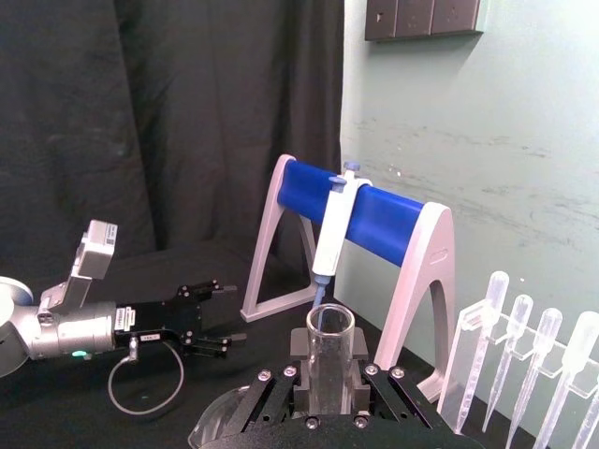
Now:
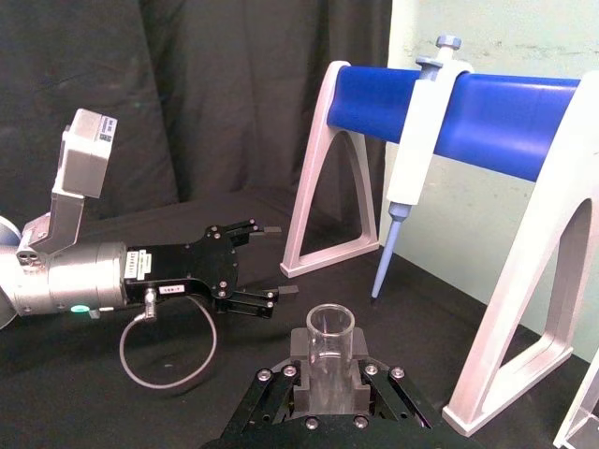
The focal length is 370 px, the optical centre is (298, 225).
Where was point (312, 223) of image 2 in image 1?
[271, 272]
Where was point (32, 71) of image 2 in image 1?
[36, 146]
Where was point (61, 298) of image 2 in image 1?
[66, 346]
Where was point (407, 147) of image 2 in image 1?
[325, 235]
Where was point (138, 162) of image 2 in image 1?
[122, 217]
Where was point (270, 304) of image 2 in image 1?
[224, 348]
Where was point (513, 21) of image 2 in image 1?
[433, 113]
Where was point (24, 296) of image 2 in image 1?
[39, 345]
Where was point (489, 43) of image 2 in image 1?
[417, 127]
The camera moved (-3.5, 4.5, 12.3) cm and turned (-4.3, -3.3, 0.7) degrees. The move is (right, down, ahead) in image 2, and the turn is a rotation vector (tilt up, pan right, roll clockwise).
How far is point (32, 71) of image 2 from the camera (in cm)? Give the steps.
Match in image 1: (36, 146)
Lens distortion: small
With the camera's turn undone = (36, 146) rotated by (4.3, 3.3, -0.7) degrees = (61, 123)
Parallax in y = 123 − 71 = 52 px
Pixels from centre = 123 − 225 = -102 px
Depth = (focal length × move down − pixels from centre × move ahead) ÷ parallax = (370 × 4.5 − (-102) × 12.3) ÷ 52 = (1665 − (-1254.6)) ÷ 52 = 2919.6 ÷ 52 = 56.1 cm
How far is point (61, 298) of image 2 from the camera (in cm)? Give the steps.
Match in image 1: (66, 346)
Lens distortion: small
With the camera's turn undone = (66, 346) rotated by (4.3, 3.3, -0.7) degrees = (100, 315)
Parallax in x = 100 − 61 = 39 px
Pixels from centre = 100 − 298 = -198 px
Depth = (focal length × move right − pixels from centre × move ahead) ÷ parallax = (370 × (-3.5) − (-198) × 12.3) ÷ 39 = (-1295 − (-2435.4)) ÷ 39 = 1140.4 ÷ 39 = 29.2 cm
